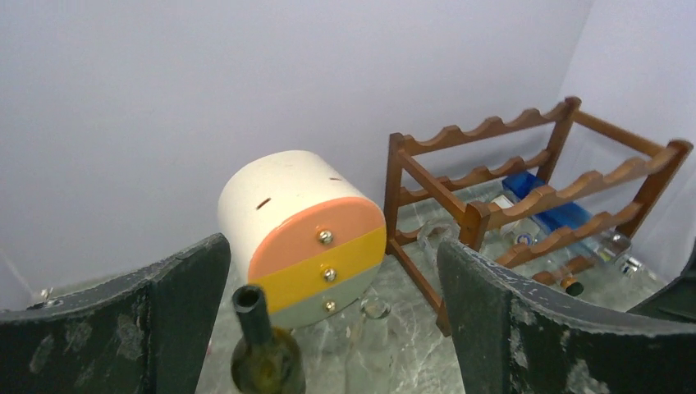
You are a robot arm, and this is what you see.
Guess how far the point at column 206, row 167 is from the lens. I need it in mm.
Answer: 654mm
Where along the depth axis is the point at column 263, row 93, counting from the camera in mm?
Answer: 615mm
depth from camera for the point at column 78, row 127
I need it in mm.
Answer: 547mm
Quick one: depth of the point at column 207, row 373 in mm?
Answer: 542mm
